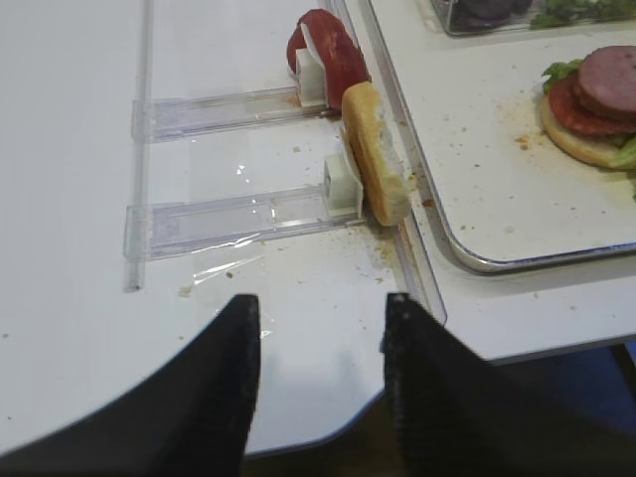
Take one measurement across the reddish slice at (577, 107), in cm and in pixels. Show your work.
Real size ≈ 5.4 cm
Edges: (551, 86), (611, 133)
Apparent size = √((611 − 551)² + (133 − 86)²) = 76 px
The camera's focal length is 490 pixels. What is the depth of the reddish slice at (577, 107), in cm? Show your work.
Depth = focal length × real size ÷ apparent size = 490 × 5.4 ÷ 76 = 34.8 cm
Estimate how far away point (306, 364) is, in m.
0.28
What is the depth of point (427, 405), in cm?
8.3
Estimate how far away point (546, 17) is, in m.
0.43
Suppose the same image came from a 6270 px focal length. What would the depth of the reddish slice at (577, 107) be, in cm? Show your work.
Depth = focal length × real size ÷ apparent size = 6270 × 5.4 ÷ 76 = 445.5 cm
